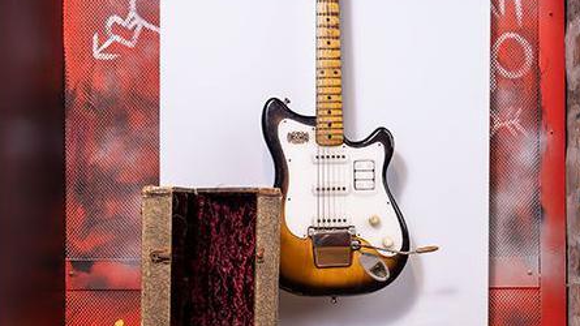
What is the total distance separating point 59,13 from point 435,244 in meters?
1.09

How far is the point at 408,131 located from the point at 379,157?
13 centimetres

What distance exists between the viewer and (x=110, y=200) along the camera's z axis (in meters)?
1.90

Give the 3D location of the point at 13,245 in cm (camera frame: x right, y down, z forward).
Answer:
(-57, 17, 158)

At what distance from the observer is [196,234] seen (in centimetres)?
164

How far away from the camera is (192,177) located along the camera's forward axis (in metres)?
1.88

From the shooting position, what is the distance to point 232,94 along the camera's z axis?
1.88 m

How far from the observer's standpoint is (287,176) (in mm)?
1778

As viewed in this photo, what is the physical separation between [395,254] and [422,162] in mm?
253

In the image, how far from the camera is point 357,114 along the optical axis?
1879 mm

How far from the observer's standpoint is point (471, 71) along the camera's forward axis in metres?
1.89

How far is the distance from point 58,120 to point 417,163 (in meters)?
0.89

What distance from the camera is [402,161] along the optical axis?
1.88 metres

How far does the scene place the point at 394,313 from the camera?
6.15ft

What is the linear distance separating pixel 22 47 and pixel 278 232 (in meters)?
0.67

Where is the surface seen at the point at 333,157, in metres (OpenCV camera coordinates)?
(0.10, -0.01, 1.79)

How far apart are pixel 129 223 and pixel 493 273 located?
3.03 ft

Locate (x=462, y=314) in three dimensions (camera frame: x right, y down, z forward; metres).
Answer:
(0.43, 0.38, 1.87)
